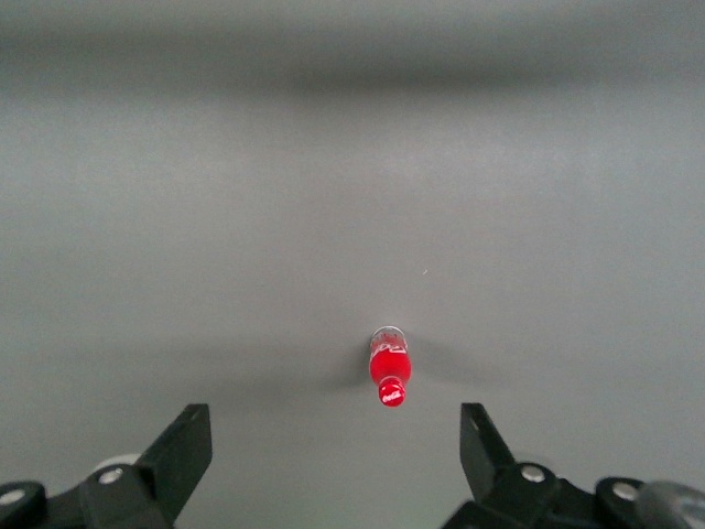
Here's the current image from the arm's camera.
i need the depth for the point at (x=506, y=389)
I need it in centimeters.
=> 64.4 cm
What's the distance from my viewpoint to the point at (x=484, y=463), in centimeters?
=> 11.1 cm
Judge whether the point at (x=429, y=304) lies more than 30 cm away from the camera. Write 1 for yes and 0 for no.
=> 1
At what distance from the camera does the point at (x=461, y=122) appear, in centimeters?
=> 59.2 cm
